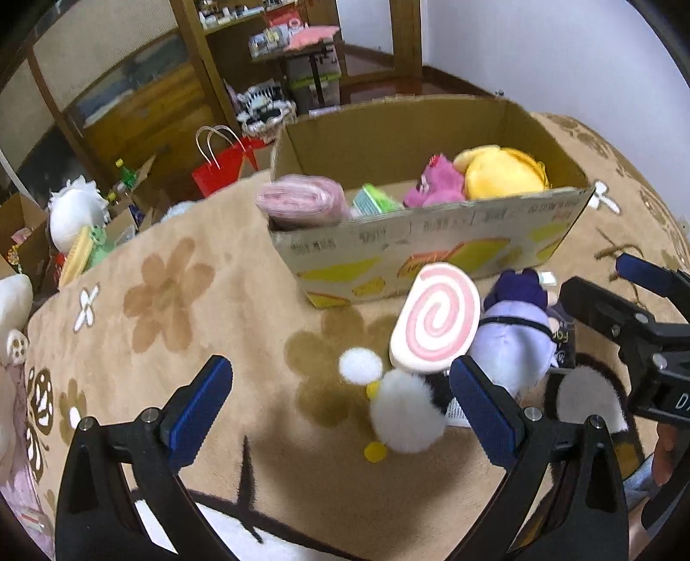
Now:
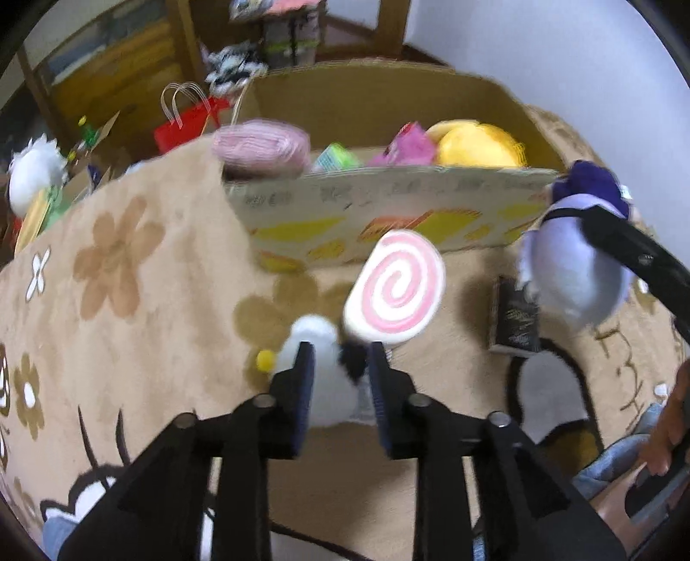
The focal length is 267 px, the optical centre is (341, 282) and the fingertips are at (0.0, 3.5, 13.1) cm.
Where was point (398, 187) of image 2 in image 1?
[429, 225]
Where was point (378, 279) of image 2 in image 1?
[420, 311]
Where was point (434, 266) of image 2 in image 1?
[470, 294]
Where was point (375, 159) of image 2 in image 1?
[408, 195]
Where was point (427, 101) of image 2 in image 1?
[450, 130]
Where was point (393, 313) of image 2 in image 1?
[435, 342]
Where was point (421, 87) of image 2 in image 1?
[442, 118]
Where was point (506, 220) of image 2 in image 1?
[535, 241]
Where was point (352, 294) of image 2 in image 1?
[397, 327]
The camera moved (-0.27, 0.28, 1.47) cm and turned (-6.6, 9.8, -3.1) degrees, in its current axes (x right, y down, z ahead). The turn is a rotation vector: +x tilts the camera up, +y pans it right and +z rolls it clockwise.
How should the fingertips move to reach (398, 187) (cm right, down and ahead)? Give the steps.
Match in image 1: (429, 225)
Lens distortion: too large to triangulate
Depth by eye ≈ 13.6 cm
Right of the camera ≈ 3.1 cm
Down from the camera ≈ -5.1 cm
From the fingertips = (right, down, depth) - fingertips = (3.1, -5.1, 13.6) - (0.0, 3.5, 13.1) = (3.1, -8.6, 0.5) cm
Between the fingers? no
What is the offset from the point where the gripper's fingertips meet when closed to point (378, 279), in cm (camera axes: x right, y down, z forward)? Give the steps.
Match in image 1: (420, 311)
Lens distortion: small
With the camera's turn undone = (420, 311) rotated by (6.6, -9.8, 3.1) degrees = (371, 282)
Parallax in x = 371 - 378 = -7 px, too small to triangulate
Depth by eye ≈ 16.3 cm
Right of the camera = (x - centre x) * depth / focal length = (378 - 341) * 16.3 / 267 = 2.3 cm
Down from the camera = (y - centre y) * depth / focal length = (279 - 282) * 16.3 / 267 = -0.2 cm
From the fingertips = (right, down, depth) - fingertips = (2.3, -0.2, 16.3) - (0.0, 3.5, 13.1) = (2.3, -3.7, 3.2) cm
Between the fingers? no
